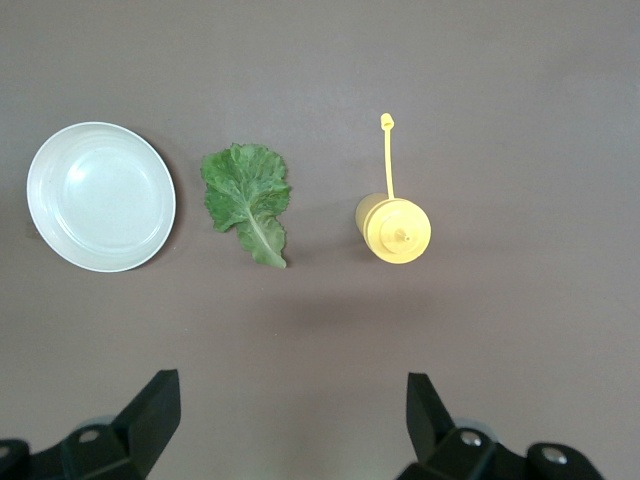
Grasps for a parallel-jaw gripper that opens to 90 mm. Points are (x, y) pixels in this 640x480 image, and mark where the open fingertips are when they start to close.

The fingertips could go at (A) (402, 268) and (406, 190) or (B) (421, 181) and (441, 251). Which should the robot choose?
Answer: A

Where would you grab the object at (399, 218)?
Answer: [[399, 267], [403, 187]]

